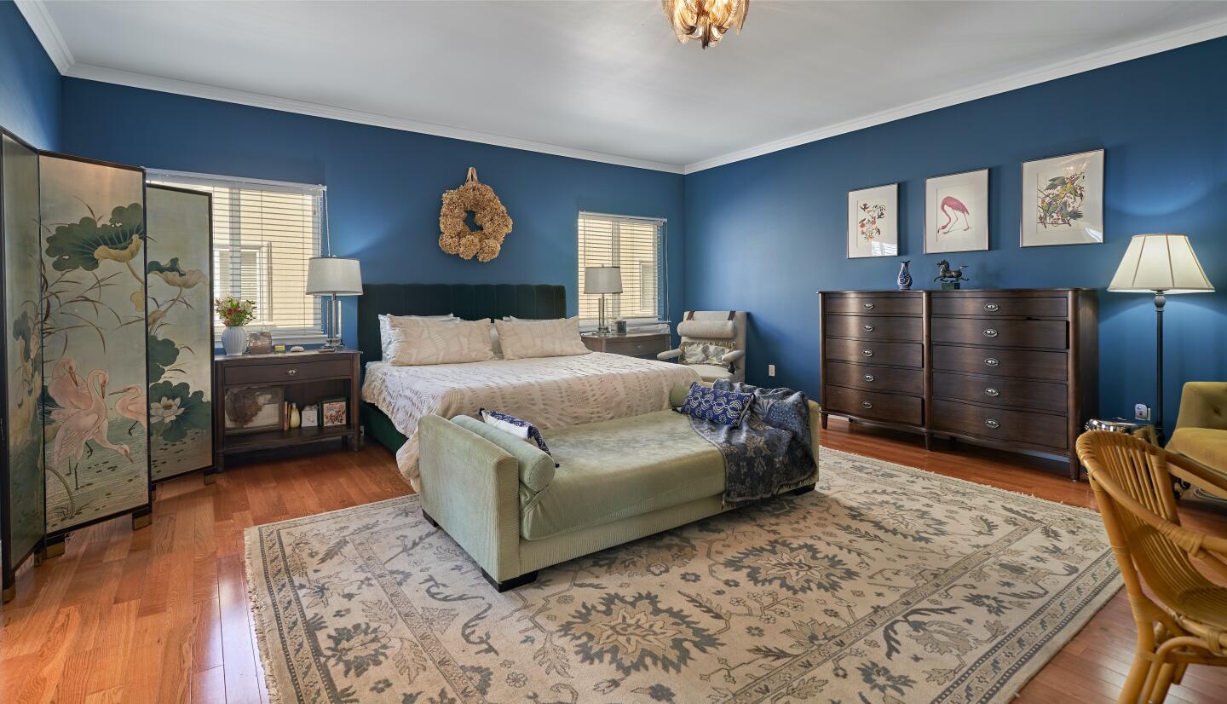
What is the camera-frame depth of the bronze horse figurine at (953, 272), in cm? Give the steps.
Edges: (934, 279), (968, 279)
True size parallel to the image plane ≈ 26.0 cm
Size in pixels = 968 - 934 = 34 px
Focal length ≈ 600 px
Distance from the camera = focal length · true size / size in pixels = 600 · 26.0 / 34 = 458.8 cm
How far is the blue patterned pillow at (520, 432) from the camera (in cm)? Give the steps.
Edges: (479, 412), (548, 447)
True size parallel to the image plane ≈ 34.9 cm
Size in pixels = √((548 - 479)² + (447 - 412)²) = 77 px
Distance from the camera = focal length · true size / size in pixels = 600 · 34.9 / 77 = 271.9 cm
